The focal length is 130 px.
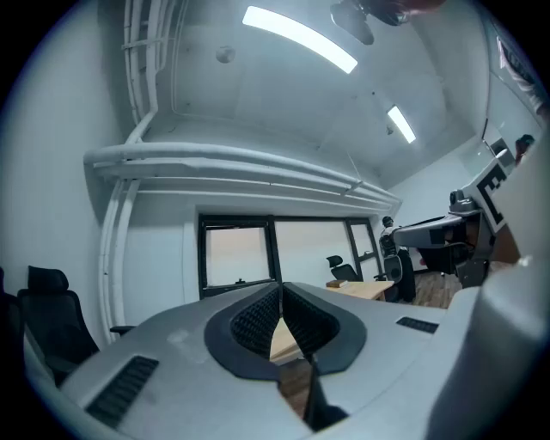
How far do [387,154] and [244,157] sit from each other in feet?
12.360

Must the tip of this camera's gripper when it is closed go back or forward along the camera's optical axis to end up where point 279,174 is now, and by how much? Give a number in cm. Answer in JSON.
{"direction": "forward", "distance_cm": 120.5}

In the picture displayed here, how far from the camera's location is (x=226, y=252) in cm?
147.0

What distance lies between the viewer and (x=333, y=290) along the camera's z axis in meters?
1.211

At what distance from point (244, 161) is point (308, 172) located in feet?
2.161

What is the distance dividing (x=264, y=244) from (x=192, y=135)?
1.755 meters

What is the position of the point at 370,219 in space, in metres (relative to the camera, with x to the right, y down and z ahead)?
(2.339, -0.002, 2.841)

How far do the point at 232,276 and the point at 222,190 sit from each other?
999 millimetres

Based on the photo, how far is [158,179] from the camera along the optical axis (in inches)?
39.78

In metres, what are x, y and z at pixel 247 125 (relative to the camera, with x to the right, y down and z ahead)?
(-0.470, -1.512, 1.801)

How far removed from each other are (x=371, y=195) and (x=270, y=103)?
7.739 ft

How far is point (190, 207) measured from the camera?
3.823ft

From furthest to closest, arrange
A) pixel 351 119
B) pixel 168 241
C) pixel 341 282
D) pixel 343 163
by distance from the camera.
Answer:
pixel 343 163 → pixel 351 119 → pixel 341 282 → pixel 168 241

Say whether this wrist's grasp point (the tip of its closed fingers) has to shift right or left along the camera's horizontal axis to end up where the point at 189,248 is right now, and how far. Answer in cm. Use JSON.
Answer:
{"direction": "left", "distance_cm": 80.6}

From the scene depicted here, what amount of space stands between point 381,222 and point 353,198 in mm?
1371

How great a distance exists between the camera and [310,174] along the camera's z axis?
1.336m

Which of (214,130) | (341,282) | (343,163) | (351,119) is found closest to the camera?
(341,282)

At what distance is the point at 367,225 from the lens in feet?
9.170

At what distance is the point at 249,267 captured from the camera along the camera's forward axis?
4.998ft

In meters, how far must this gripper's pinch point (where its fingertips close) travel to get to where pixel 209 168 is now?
1.218

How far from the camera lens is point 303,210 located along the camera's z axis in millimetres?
1875

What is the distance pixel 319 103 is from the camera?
156.6cm

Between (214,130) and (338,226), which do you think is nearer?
(214,130)

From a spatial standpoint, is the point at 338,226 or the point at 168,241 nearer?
the point at 168,241

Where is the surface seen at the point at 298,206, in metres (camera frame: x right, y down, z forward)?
(0.293, -0.177, 1.749)

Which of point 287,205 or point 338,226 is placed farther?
point 338,226

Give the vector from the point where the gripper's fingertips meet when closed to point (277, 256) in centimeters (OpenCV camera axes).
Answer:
(-0.8, 41.5, 149.8)
